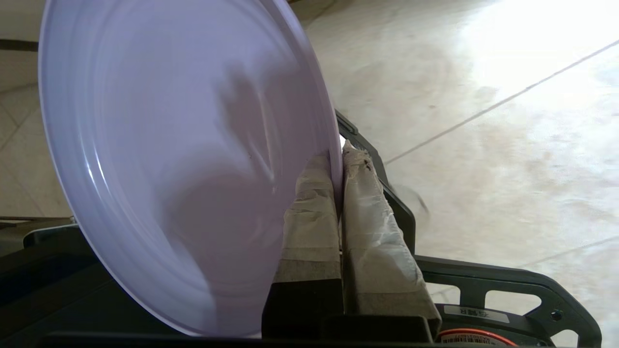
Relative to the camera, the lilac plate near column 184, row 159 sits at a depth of 18.5 cm.
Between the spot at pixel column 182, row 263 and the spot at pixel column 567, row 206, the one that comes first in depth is the spot at pixel column 182, row 263.
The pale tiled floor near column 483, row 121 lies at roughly 58.6 cm from the camera.
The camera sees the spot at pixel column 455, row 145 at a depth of 61.4 cm.
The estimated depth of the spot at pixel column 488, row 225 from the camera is 64.1 cm.
